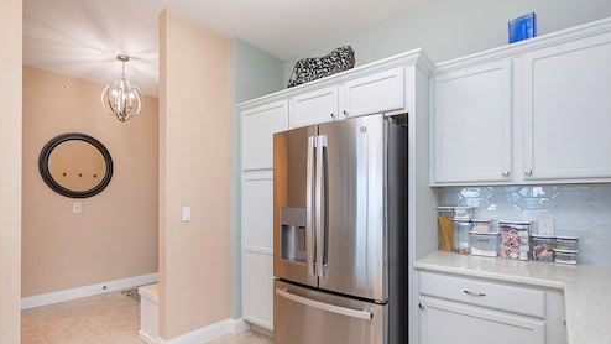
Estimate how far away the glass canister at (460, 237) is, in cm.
218.6
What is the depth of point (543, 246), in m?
1.939
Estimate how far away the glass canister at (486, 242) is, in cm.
208.8
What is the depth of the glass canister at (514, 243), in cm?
200.2
